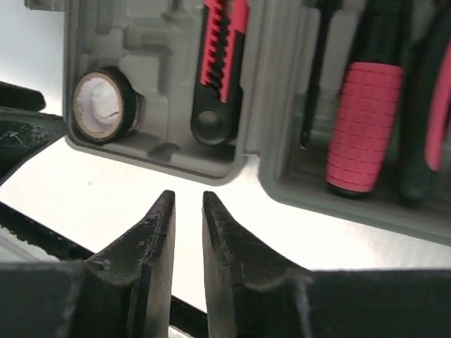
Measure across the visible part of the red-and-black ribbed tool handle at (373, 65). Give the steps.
Physical size ≈ 2.0 cm
Edge pixels: (351, 61), (401, 72)
Apparent size = √((401 − 351)² + (72 − 61)²) = 51 px
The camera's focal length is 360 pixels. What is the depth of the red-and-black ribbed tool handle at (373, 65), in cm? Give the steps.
Depth = focal length × physical size / apparent size = 360 × 2.0 / 51 = 14.1 cm
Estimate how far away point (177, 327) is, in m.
0.239
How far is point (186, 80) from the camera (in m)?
0.199
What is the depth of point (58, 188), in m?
0.274
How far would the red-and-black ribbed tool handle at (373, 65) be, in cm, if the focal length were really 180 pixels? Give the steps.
Depth = focal length × physical size / apparent size = 180 × 2.0 / 51 = 7.1 cm
